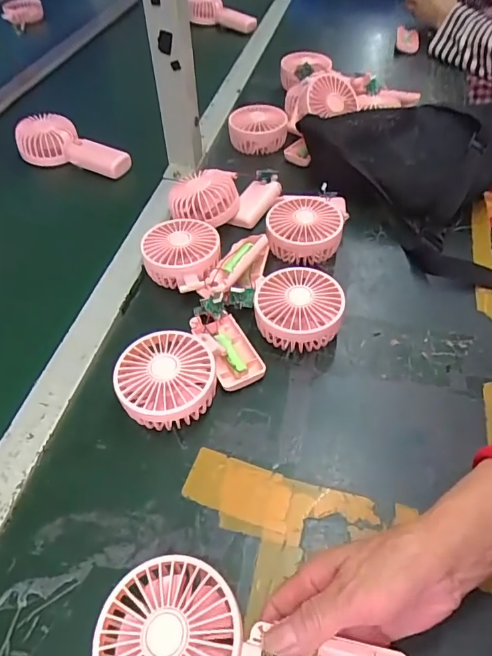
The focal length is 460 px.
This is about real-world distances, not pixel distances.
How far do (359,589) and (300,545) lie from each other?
3.78 inches

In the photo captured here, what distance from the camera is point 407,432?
15.81 inches

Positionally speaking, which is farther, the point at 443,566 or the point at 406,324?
the point at 406,324

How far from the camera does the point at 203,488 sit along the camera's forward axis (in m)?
0.374

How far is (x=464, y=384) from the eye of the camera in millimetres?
423

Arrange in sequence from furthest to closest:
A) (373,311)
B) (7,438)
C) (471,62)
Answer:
(471,62) → (373,311) → (7,438)

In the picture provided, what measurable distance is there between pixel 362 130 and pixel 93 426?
0.490m

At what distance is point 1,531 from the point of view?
1.158 feet

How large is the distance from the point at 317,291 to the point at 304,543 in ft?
0.750

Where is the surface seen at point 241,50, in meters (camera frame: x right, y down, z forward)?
(-0.010, -0.652, 1.073)

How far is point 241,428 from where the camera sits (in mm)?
404

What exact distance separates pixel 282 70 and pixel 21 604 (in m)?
0.819

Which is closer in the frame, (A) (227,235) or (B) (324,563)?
(B) (324,563)

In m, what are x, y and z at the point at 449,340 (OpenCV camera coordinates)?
(0.204, 0.013, 0.456)

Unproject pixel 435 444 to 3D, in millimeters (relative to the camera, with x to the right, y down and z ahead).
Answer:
(163, 100, 392)

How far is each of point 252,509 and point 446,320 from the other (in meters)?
0.278

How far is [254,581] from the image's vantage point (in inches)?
13.03

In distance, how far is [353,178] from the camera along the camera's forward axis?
1.892 feet

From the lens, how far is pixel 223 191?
0.562 metres

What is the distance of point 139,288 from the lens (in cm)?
51.6

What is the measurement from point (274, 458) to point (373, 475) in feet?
0.273

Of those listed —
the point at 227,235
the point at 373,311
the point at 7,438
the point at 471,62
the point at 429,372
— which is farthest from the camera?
the point at 471,62

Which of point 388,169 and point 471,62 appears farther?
point 471,62
